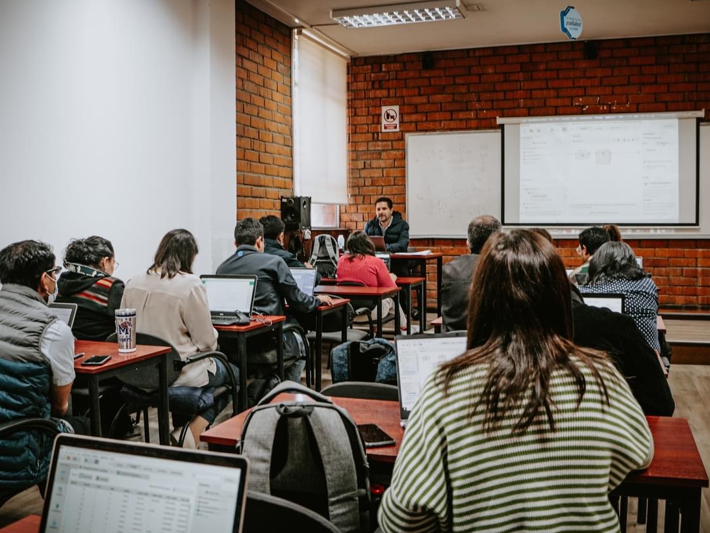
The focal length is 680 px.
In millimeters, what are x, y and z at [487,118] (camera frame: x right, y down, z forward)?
(1596, -1779, 8205)

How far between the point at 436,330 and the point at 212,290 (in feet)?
4.72

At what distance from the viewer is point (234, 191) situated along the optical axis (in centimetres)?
592

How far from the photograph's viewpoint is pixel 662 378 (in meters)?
2.31

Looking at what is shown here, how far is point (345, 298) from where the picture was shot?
17.2 ft

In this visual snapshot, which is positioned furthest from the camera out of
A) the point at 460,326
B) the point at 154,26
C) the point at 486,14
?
the point at 486,14

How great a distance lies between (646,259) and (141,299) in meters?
6.17

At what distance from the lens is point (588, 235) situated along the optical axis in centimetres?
422

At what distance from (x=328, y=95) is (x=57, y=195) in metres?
4.50

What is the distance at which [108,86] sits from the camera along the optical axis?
4.57 meters

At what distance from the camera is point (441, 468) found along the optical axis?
118 centimetres

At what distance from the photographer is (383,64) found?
854 cm

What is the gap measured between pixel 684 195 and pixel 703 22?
182 cm

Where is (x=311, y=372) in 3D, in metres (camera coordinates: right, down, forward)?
(-0.33, 0.81, 5.20)

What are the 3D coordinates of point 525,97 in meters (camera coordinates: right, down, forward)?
(2.02, -2.00, 8.06)

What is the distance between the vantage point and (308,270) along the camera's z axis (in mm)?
4966

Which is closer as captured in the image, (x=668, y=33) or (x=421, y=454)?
(x=421, y=454)

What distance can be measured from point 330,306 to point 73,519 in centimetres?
359

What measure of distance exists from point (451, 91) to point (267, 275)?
16.1 ft

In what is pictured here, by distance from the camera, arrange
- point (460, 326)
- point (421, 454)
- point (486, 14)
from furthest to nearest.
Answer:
point (486, 14), point (460, 326), point (421, 454)

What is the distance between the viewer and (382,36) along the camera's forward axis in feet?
25.2

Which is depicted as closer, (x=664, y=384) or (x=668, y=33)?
(x=664, y=384)

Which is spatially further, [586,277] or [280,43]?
[280,43]
